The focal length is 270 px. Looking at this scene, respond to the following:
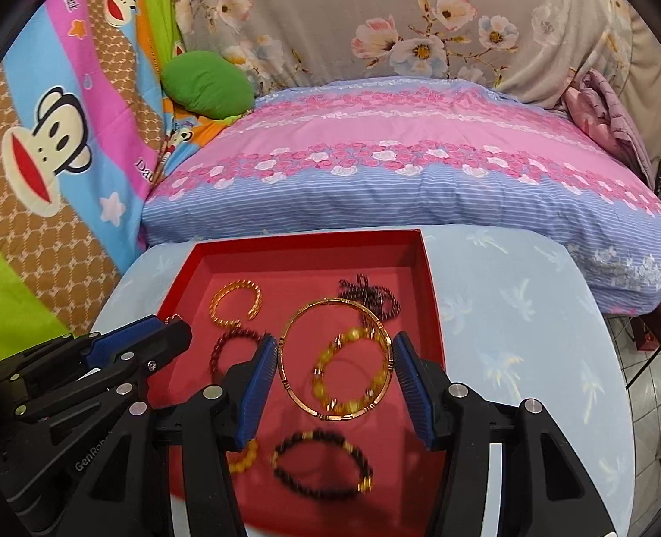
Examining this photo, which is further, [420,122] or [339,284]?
[420,122]

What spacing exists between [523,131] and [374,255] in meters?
0.587

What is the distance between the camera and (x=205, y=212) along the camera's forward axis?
0.387 meters

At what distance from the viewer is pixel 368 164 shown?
36.8 centimetres

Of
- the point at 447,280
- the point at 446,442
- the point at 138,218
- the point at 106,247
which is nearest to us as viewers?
the point at 446,442

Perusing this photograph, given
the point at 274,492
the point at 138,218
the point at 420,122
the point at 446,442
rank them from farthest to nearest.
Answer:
the point at 420,122 > the point at 138,218 > the point at 274,492 > the point at 446,442

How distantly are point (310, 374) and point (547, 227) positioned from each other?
36.7 centimetres

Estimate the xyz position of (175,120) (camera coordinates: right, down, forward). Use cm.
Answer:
(-47.1, -45.0, 62.0)

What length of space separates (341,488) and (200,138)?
2.501 feet

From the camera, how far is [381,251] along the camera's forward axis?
25.7 centimetres

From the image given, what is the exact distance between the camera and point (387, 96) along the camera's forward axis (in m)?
0.689

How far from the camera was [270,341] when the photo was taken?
0.112 metres

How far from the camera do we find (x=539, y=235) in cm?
27.3

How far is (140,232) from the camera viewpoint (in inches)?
16.36

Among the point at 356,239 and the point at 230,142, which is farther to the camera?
the point at 230,142

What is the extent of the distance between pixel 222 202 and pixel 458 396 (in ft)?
1.290

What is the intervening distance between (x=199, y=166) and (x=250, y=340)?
425 mm

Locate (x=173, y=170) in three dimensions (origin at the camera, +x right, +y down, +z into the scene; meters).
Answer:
(-0.363, -0.227, 0.510)

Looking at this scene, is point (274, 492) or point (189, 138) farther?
point (189, 138)

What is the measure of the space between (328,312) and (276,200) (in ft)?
0.633

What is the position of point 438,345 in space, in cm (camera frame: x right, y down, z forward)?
(7.0, 4.9, 15.8)

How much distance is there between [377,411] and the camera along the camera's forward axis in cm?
17.5

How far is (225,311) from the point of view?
26.4 centimetres
